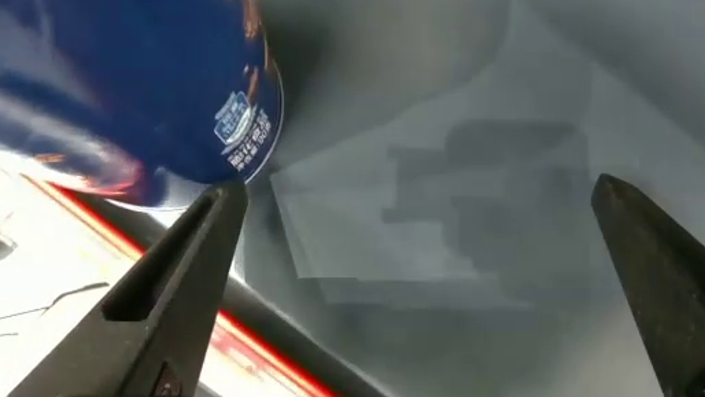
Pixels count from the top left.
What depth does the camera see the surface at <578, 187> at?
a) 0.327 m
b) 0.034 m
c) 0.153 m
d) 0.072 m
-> c
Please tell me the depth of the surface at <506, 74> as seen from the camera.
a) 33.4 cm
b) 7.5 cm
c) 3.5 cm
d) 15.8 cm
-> d
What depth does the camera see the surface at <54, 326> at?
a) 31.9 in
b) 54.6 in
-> a
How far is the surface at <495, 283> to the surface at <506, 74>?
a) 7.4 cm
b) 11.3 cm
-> a
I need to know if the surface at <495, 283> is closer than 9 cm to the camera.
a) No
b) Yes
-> a
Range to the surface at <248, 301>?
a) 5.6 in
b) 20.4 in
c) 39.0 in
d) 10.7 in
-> a
